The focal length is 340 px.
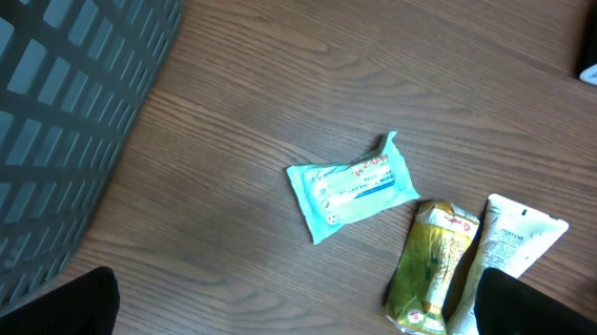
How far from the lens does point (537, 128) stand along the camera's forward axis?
41.2 cm

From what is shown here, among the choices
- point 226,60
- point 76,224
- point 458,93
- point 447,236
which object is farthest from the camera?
point 458,93

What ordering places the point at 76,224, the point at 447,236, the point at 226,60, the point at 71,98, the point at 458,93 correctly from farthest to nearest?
the point at 458,93
the point at 226,60
the point at 447,236
the point at 76,224
the point at 71,98

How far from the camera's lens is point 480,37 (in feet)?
1.350

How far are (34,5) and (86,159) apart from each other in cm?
14.8

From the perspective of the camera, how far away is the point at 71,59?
7.43 inches

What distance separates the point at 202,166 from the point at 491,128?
0.337m

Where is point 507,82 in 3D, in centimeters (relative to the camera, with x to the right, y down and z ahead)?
(25.0, -10.2, 41.2)

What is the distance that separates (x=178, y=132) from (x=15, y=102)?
205mm

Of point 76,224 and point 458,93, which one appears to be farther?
point 458,93

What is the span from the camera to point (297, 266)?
0.371 meters

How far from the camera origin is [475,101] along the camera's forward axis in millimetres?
406

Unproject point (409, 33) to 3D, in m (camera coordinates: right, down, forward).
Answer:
(0.130, -0.158, 0.401)

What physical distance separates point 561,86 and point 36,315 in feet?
1.739

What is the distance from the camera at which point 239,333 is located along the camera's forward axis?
36.1 centimetres

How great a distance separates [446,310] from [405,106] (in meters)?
0.234

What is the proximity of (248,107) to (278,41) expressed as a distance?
0.083 metres

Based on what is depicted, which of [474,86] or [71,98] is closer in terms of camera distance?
[71,98]

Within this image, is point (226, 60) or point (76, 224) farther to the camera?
point (226, 60)

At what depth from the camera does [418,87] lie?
0.399m

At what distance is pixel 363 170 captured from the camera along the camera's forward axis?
350 millimetres

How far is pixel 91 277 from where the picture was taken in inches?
3.34

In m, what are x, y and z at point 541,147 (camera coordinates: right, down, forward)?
(0.292, -0.024, 0.411)
